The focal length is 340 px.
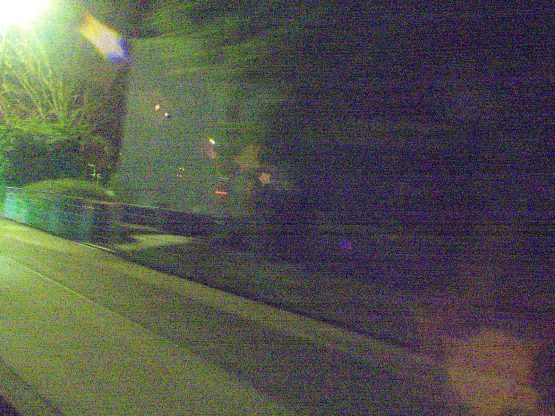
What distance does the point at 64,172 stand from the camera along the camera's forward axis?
1772 centimetres

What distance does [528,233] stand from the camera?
5313 mm

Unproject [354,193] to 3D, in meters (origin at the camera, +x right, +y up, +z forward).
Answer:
(2.25, 0.41, 9.87)

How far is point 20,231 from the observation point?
9407 mm

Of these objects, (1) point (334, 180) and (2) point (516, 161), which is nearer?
(2) point (516, 161)

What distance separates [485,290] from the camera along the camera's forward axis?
17.9ft

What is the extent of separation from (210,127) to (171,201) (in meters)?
3.18

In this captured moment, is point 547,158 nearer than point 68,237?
Yes

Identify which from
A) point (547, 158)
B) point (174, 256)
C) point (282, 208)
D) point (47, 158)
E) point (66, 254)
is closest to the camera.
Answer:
point (547, 158)

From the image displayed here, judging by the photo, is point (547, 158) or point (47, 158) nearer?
point (547, 158)

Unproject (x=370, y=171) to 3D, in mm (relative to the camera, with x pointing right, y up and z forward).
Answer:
(3263, 1218, 11949)

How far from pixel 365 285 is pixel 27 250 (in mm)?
6829

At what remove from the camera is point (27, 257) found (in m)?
6.40

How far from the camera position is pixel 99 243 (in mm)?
8202

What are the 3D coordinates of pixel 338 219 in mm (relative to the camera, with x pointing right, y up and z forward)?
(1786, -327, 9934)

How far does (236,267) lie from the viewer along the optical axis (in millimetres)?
6901

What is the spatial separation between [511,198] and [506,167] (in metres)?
0.48

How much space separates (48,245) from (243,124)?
543 centimetres

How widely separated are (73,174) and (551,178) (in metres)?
20.9

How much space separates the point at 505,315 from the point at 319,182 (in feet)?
19.5

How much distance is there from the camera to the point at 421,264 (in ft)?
36.8

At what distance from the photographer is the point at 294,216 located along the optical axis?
8579 millimetres

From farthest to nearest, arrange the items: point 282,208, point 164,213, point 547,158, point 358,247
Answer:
point 164,213 > point 358,247 > point 282,208 > point 547,158
